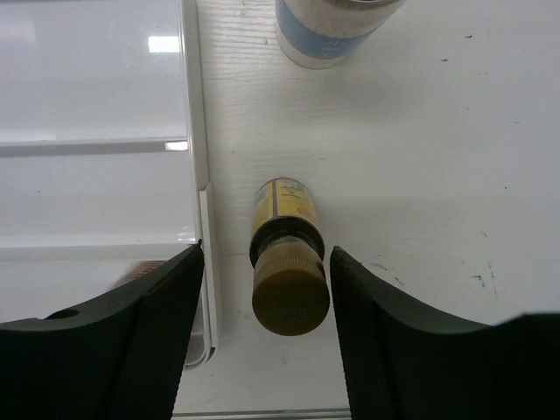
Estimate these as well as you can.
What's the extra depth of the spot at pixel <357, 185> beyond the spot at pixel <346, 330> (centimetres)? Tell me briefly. I'd say 15.3 centimetres.
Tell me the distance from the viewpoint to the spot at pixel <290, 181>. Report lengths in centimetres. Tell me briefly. 24.5 centimetres or so.
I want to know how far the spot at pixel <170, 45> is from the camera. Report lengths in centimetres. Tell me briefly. Roughly 23.0 centimetres from the viewpoint.
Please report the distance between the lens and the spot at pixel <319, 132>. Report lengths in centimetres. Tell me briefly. Depth: 25.1 centimetres.
